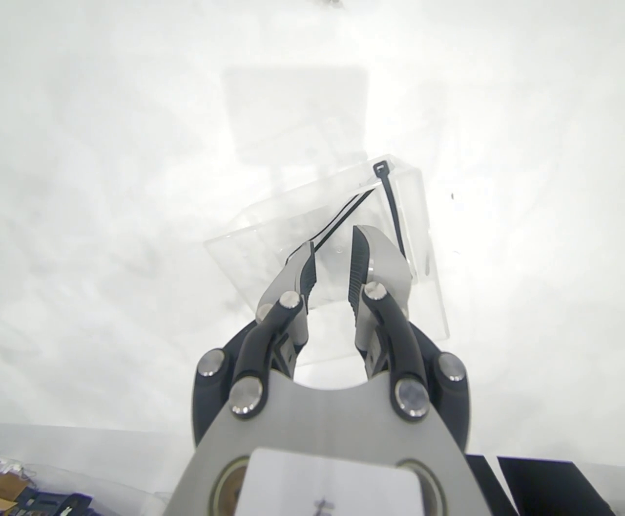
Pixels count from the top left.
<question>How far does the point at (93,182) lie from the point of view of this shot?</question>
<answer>5.1 in.</answer>
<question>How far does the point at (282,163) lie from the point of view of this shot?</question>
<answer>4.7 in.</answer>
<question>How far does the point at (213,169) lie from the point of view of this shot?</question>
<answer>4.8 in.</answer>
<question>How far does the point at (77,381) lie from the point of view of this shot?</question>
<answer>9.0 in.</answer>
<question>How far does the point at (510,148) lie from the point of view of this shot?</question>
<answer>4.4 in.</answer>
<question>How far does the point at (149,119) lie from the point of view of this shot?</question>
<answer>4.4 in.</answer>
